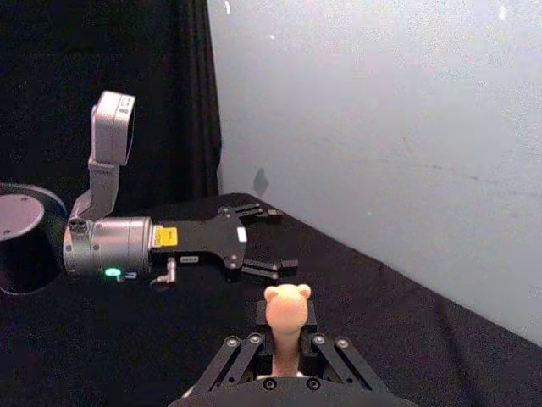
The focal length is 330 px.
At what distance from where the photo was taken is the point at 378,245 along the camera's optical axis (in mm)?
564

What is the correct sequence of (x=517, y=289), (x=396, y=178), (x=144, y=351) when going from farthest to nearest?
(x=396, y=178) > (x=517, y=289) > (x=144, y=351)

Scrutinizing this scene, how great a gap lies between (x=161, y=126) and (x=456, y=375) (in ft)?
2.791

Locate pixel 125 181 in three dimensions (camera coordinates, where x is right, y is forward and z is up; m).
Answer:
(-0.392, 0.911, 0.060)

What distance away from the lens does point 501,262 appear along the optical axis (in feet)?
1.340

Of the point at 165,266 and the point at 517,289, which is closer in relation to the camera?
the point at 165,266

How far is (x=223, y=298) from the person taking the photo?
0.467 m

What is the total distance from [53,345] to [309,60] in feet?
1.904

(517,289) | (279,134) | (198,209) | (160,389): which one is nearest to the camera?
(160,389)

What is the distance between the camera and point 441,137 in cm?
44.0

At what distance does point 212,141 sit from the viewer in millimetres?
949

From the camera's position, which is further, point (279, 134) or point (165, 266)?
point (279, 134)

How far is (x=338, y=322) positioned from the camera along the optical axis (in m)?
0.423

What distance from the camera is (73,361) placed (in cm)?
35.6

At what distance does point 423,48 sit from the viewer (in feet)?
1.425

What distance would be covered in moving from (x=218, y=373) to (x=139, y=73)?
897 millimetres

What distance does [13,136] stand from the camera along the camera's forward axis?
76.1 centimetres

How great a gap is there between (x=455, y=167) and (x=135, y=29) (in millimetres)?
795

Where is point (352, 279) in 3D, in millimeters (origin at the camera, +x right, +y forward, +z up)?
(129, 512, -116)

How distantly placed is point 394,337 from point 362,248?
21.7 centimetres

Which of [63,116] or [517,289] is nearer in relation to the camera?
[517,289]

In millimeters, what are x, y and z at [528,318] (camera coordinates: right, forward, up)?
(311, 396, -137)

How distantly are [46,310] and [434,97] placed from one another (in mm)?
583
